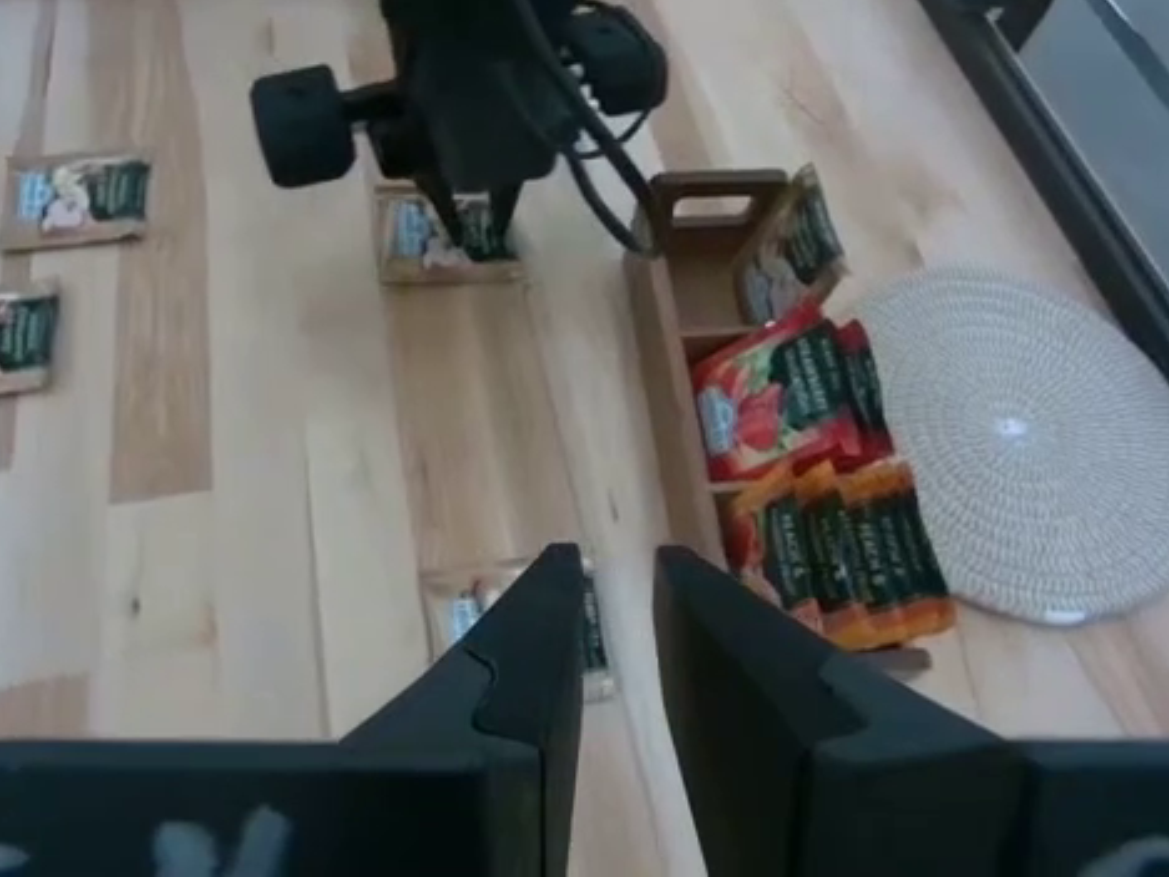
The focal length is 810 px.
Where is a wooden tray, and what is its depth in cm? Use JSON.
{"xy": [706, 242], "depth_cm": 42.9}
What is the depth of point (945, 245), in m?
0.467
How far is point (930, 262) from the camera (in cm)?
46.0
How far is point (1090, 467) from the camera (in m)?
0.396
